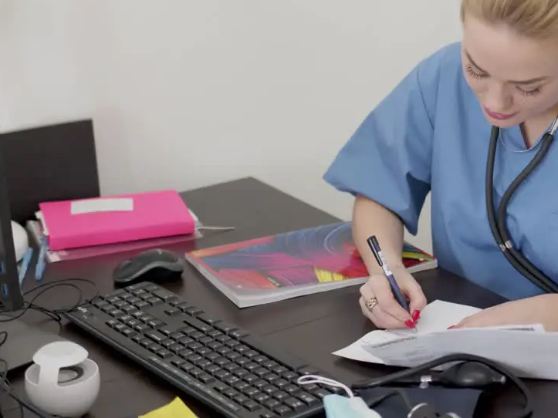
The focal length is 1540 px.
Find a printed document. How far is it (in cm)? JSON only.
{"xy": [499, 348], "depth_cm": 143.0}
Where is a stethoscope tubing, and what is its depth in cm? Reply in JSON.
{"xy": [506, 197], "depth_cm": 168.0}
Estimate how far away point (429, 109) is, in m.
1.798
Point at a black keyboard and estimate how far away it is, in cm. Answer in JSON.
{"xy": [201, 354], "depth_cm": 148.4}
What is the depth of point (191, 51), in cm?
204.2
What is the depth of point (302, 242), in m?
1.800
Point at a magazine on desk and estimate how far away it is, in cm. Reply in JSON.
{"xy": [291, 265], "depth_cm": 172.2}
